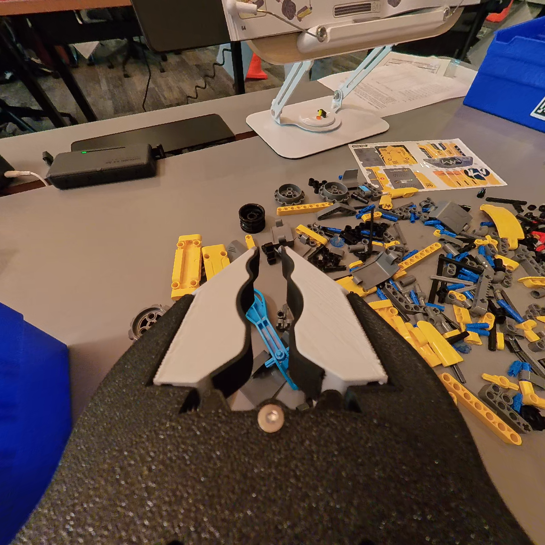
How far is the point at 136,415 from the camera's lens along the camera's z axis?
5.6 centimetres

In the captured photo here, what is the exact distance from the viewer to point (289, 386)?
0.179m

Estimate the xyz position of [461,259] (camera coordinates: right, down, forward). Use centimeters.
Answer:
(20.0, -1.4, 24.3)

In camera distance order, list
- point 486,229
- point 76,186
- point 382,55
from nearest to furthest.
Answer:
point 486,229, point 76,186, point 382,55

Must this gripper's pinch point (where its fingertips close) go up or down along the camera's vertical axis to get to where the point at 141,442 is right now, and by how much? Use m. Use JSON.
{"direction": "down", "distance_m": 0.050}

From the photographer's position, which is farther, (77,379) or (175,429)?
(77,379)

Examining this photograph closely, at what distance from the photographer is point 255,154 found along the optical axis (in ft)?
1.191

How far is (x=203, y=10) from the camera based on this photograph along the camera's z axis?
197mm

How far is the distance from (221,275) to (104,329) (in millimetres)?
168

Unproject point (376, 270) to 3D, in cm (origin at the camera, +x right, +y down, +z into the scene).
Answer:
(10.4, -0.2, 22.9)

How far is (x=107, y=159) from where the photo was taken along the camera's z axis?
31.6cm

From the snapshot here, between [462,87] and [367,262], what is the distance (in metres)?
0.575

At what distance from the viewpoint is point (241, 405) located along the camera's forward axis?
17.1 cm

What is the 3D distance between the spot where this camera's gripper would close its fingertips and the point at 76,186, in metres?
0.331

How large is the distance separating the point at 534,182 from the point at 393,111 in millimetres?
261

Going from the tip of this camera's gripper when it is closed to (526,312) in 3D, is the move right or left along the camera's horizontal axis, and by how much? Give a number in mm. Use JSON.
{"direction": "right", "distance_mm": 238}

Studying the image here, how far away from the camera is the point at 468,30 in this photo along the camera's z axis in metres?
1.555

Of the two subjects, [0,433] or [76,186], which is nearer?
[0,433]

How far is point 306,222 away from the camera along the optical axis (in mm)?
281

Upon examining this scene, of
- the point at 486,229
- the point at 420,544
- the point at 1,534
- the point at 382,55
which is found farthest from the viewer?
the point at 382,55

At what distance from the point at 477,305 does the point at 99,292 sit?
353 millimetres

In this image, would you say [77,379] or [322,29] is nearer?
[77,379]

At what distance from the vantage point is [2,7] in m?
0.862

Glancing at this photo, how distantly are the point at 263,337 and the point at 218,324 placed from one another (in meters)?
0.111

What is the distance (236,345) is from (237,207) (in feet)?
0.816

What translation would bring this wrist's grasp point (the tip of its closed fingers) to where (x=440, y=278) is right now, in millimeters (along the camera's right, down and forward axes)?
(169, 21, 76)

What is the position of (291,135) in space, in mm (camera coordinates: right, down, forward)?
(33, -235, 391)
